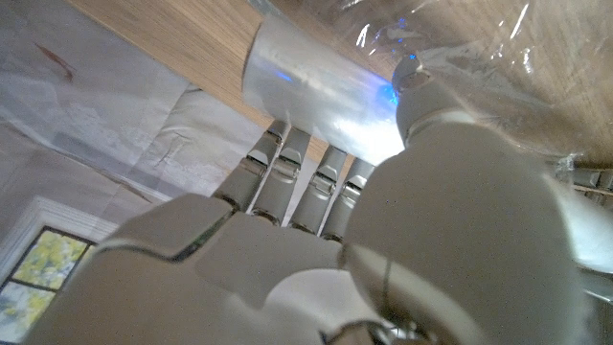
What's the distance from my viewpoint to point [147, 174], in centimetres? 35.7 cm
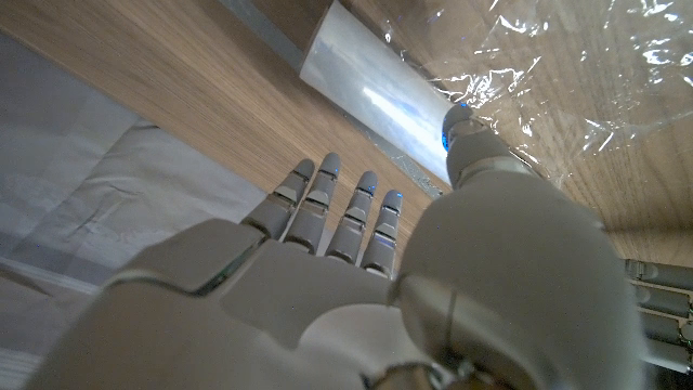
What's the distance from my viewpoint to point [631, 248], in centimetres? 26.4 cm
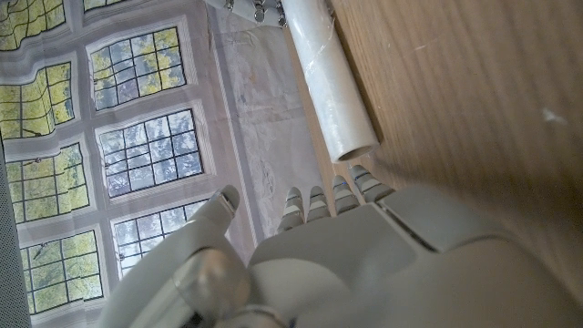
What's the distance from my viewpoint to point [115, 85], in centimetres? 56.7 cm
